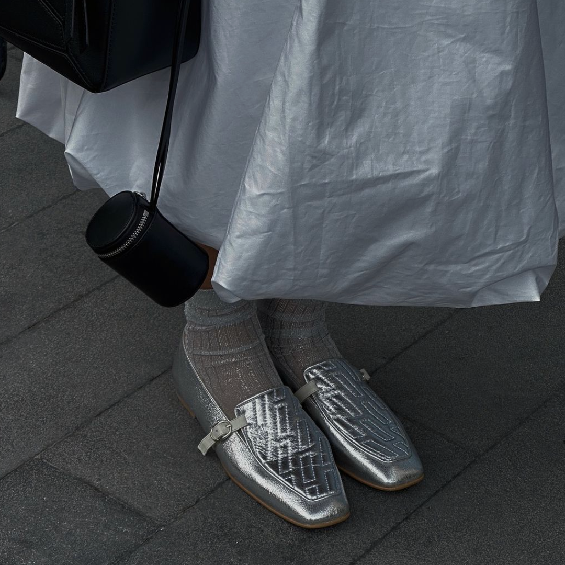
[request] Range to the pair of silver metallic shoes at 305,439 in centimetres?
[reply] 149 centimetres.
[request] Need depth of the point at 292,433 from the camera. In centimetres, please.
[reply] 150 centimetres.
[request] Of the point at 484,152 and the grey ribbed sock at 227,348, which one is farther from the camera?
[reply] The grey ribbed sock at 227,348.
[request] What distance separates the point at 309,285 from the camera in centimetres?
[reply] 132 centimetres.
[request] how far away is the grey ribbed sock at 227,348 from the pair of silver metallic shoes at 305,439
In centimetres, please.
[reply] 15 centimetres.
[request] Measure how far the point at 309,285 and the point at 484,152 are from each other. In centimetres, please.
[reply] 21 centimetres.
